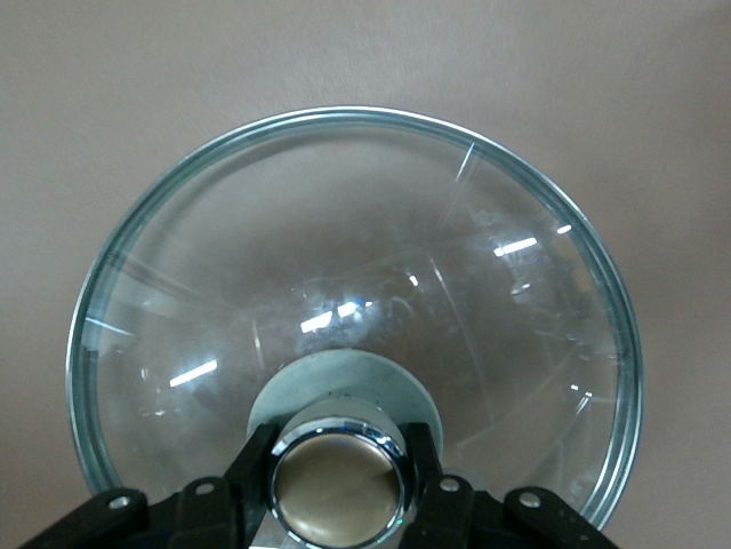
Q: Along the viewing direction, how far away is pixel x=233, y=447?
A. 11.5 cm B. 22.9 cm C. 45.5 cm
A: B.
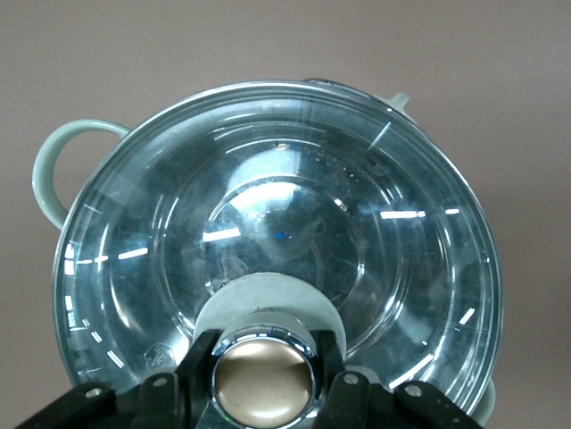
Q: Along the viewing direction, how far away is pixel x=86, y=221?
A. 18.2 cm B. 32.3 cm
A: A.
